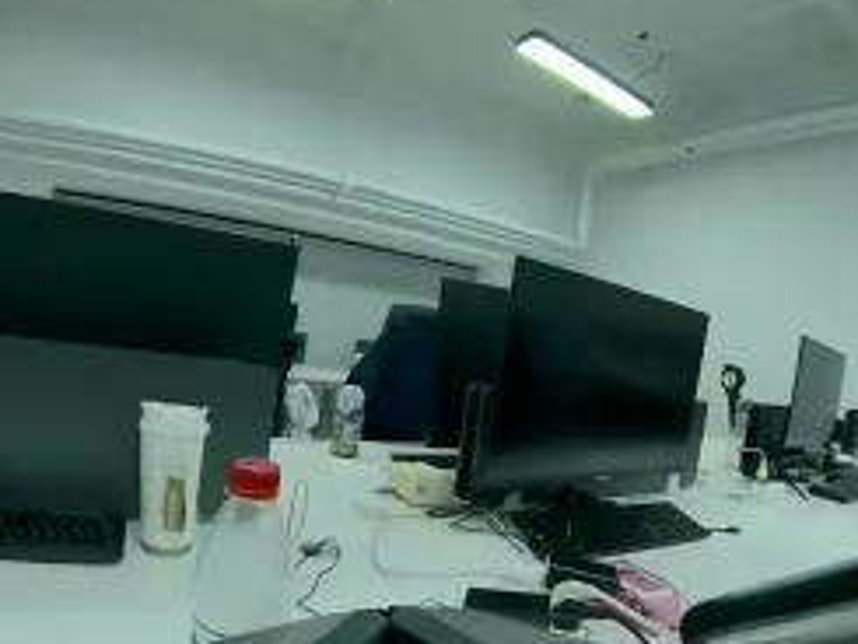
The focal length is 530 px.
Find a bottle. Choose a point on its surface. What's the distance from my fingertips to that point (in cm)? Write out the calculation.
Where the fingertips would meet: pixel (409, 597), depth ≈ 11.0 cm
Bottle: pixel (246, 551), depth ≈ 29.9 cm
Ahead = object depth - fingertip depth = 29.9 - 11.0 = 18.9 cm
Right of the fingertips ≈ -8.3 cm
Down from the fingertips ≈ 6.4 cm
Distance = √(ahead² + right² + down²) = √(18.9² + (-8.3)² + 6.4²) = 21.6 cm
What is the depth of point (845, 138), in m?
2.684
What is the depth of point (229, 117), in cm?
312.1
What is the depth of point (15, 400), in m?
0.626
